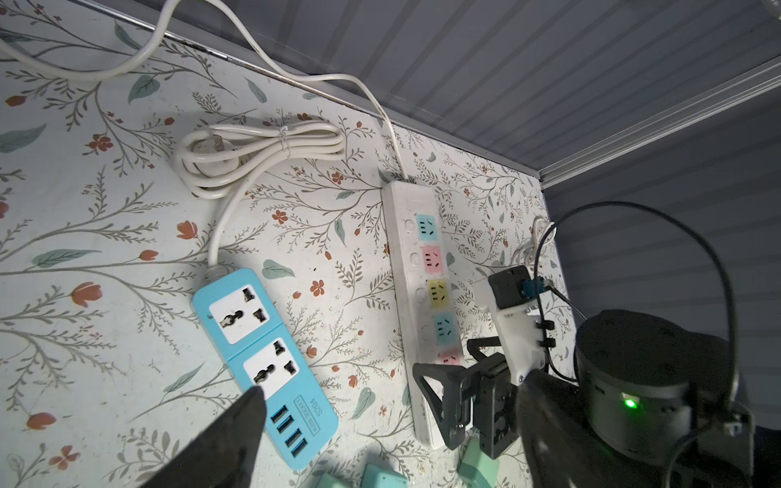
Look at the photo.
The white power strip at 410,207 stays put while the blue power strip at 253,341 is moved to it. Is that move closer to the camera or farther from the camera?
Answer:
farther
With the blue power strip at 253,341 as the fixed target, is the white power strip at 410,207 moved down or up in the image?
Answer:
down
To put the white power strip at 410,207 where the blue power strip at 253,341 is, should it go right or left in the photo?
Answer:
left
